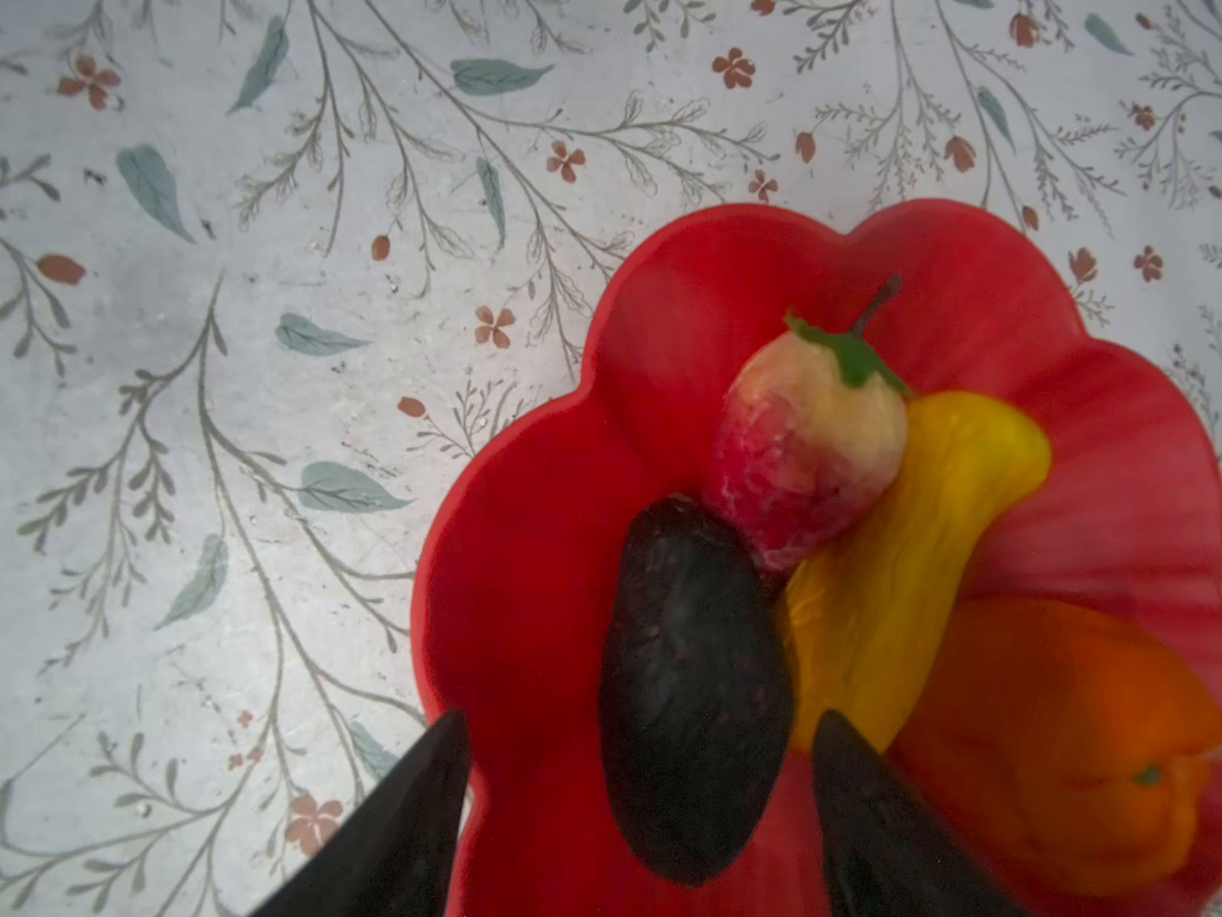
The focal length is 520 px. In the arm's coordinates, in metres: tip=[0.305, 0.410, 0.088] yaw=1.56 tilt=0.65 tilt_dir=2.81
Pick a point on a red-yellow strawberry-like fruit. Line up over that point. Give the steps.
Red-yellow strawberry-like fruit: at (815, 428)
Going straight down, the gripper lands at: (596, 668)
Error right in the picture ~ 0.048 m
Error up in the picture ~ 0.059 m
Picture right, in the arm's axes = (cos(yaw), sin(yaw)) = (cos(1.56), sin(1.56)) = (0.011, 1.000)
Picture up, in the arm's axes = (-sin(yaw), cos(yaw)) = (-1.000, 0.011)
Move = error right * picture right + error up * picture up = 0.048 * (0.011, 1.000) + 0.059 * (-1.000, 0.011) = (-0.058, 0.049) m
New position = tip + move = (0.305, 0.410) + (-0.058, 0.049) = (0.247, 0.459) m
Distance to move = sqrt((-0.058)**2 + 0.049**2) = 0.076 m
Lined up before the move (within 0.02 m)? 0.076 >= 0.02, so no
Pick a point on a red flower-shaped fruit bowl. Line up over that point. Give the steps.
Red flower-shaped fruit bowl: at (1115, 539)
Going straight down, the gripper lands at: (596, 668)
Error right in the picture ~ 0.177 m
Error up in the picture ~ 0.032 m
Picture right, in the arm's axes = (cos(yaw), sin(yaw)) = (cos(1.56), sin(1.56)) = (0.011, 1.000)
Picture up, in the arm's axes = (-sin(yaw), cos(yaw)) = (-1.000, 0.011)
Move = error right * picture right + error up * picture up = 0.177 * (0.011, 1.000) + 0.032 * (-1.000, 0.011) = (-0.030, 0.177) m
New position = tip + move = (0.305, 0.410) + (-0.030, 0.177) = (0.275, 0.587) m
Distance to move = sqrt((-0.030)**2 + 0.177**2) = 0.180 m
Lined up before the move (within 0.02 m)? 0.180 >= 0.02, so no
